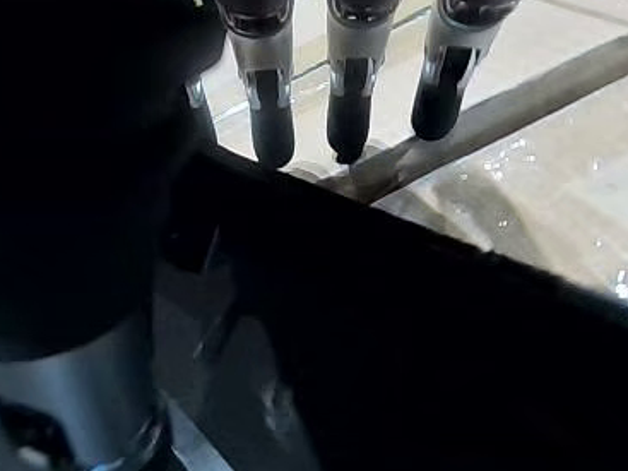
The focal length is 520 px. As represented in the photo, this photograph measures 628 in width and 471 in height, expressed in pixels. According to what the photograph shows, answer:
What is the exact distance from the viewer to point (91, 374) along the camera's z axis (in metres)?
0.068

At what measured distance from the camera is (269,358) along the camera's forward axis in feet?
0.375

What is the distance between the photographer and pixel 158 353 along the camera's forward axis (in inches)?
4.67

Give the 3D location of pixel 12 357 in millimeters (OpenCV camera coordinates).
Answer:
(-35, 14, 61)

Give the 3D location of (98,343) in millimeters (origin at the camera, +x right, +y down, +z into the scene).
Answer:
(-27, 13, 65)

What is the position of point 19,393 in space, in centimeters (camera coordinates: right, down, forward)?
(-3.7, 2.0, 6.6)

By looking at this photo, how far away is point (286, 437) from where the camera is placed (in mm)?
110

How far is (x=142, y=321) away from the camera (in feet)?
0.225

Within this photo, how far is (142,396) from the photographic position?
77 mm

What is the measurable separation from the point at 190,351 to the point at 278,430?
0.027 m

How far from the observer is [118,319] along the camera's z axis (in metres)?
0.064

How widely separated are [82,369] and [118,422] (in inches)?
0.56

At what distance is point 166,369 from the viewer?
11.8 cm

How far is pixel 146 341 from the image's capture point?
72 mm
